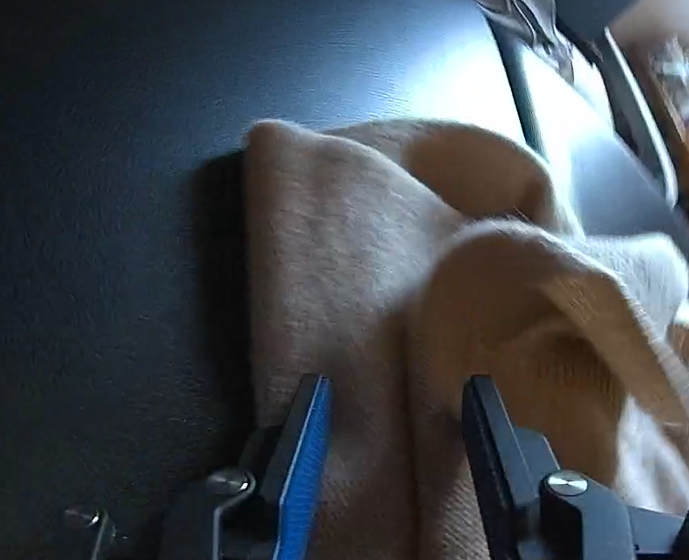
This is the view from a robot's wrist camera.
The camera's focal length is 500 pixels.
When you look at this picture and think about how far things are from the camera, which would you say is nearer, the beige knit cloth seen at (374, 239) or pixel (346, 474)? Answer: The nearer one is pixel (346, 474).
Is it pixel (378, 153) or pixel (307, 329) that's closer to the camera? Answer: Pixel (307, 329) is closer to the camera.
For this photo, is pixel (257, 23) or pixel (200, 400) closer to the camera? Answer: Pixel (200, 400) is closer.
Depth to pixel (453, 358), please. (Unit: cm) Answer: 13.0 cm or so.
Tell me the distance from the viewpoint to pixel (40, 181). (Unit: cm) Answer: 11.0 cm, roughly.
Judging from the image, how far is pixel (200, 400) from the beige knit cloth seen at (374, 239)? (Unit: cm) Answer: ~6.6 cm
